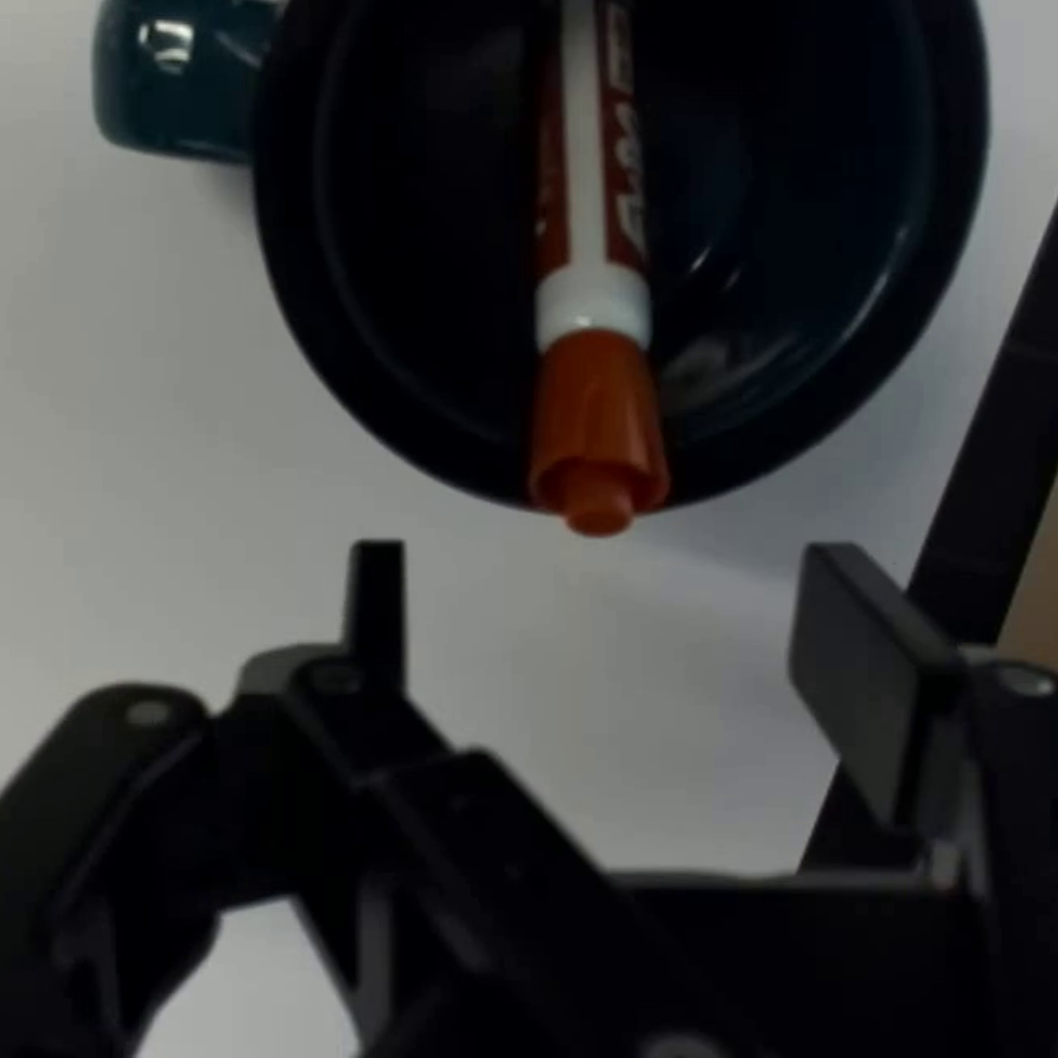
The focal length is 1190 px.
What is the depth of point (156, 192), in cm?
25.4
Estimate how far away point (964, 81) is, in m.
0.163
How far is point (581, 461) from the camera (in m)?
0.160
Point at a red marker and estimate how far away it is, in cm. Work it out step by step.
Location: (594, 479)
Edge pixels: (536, 255), (646, 255)
Apparent size = 646 - 536 = 110 px
Actual size: about 1.6 cm
Distance = focal length * actual size / apparent size = 1190 * 1.6 / 110 = 17.3 cm
